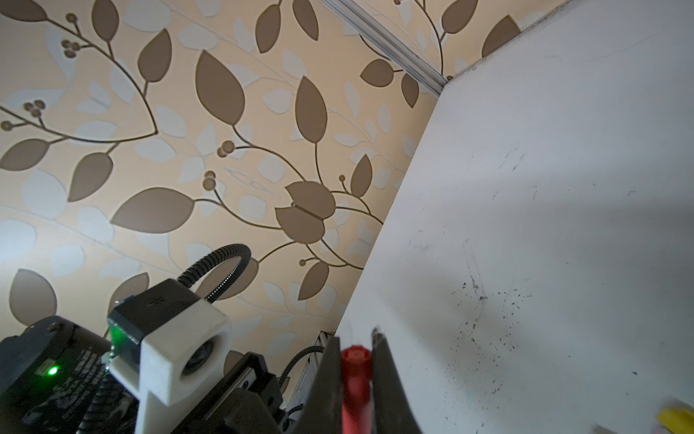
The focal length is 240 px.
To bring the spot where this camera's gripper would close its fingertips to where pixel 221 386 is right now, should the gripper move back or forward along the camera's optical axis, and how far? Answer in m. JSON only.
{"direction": "forward", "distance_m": 0.070}

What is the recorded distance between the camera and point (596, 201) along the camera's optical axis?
226 millimetres

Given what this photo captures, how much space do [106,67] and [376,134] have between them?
60.0cm

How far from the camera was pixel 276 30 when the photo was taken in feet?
1.924

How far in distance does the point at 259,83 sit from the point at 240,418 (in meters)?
0.616

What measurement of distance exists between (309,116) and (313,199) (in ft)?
0.651

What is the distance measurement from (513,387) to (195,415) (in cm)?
25.5

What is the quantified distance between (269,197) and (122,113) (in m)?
0.330

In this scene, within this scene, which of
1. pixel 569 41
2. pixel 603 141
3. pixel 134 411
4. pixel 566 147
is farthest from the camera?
pixel 569 41

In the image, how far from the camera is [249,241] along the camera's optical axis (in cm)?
59.5

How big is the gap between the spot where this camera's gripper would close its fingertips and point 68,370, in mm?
178

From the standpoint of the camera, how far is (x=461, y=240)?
0.357 m

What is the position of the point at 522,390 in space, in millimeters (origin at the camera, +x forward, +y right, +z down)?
(214, 146, 149)

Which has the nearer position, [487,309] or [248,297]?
[487,309]

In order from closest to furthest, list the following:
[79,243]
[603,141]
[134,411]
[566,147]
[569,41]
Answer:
[134,411] < [603,141] < [566,147] < [569,41] < [79,243]

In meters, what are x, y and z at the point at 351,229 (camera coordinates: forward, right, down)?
(0.674, -0.011, 0.049)

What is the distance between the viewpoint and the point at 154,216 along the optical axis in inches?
20.95

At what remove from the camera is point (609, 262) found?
7.84 inches

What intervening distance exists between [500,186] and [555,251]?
0.394 ft

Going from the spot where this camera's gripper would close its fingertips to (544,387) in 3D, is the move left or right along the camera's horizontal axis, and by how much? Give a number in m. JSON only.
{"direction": "right", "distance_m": 0.157}

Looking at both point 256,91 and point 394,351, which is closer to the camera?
point 394,351

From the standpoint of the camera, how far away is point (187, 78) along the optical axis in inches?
21.12

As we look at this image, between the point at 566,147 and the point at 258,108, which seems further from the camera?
the point at 258,108

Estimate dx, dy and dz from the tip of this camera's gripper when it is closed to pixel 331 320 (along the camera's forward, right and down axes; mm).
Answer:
(577, -65, 233)

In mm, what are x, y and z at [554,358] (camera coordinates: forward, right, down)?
(204, 166, 116)

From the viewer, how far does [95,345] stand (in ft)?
0.513

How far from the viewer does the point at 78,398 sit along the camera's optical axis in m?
0.144
